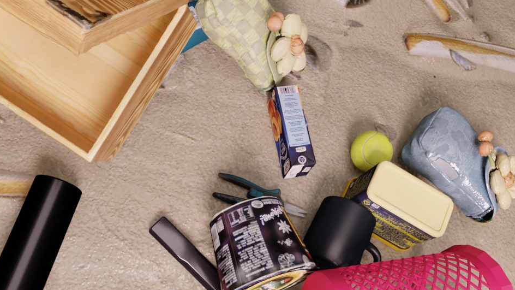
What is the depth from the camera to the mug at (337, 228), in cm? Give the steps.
Opposite edges: (306, 248), (376, 248)
Physical size across the view: about 10.3 cm
Size in pixels = 376 - 306 = 70 px
Focal length: about 500 px
Distance = focal length * physical size / size in pixels = 500 * 10.3 / 70 = 73.6 cm
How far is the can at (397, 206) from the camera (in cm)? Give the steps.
Opposite edges: (349, 180), (441, 236)
Physical size across the view: about 16.1 cm
Size in pixels = sqrt((441 - 349)^2 + (236 - 180)^2) = 108 px
Distance = focal length * physical size / size in pixels = 500 * 16.1 / 108 = 74.5 cm
